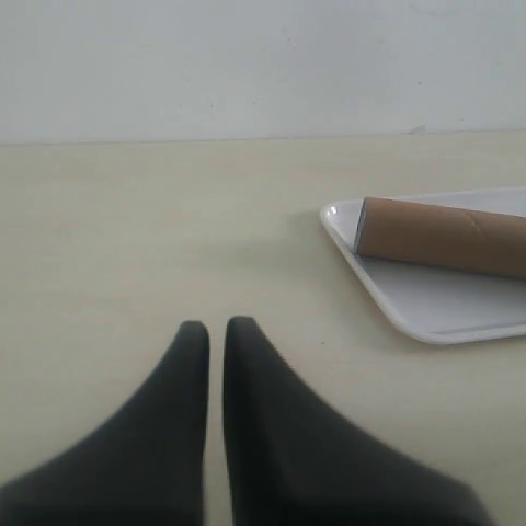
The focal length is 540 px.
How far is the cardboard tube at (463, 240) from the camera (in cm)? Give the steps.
Physical span ≈ 4.8 cm
Edges: (460, 270), (468, 210)
Apparent span = √((468 - 460)² + (270 - 210)²) = 61 px
Depth = focal length × physical span / apparent span = 540 × 4.8 / 61 = 42.5 cm
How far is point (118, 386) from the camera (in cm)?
33.9
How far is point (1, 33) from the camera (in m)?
0.588
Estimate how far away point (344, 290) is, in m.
0.424
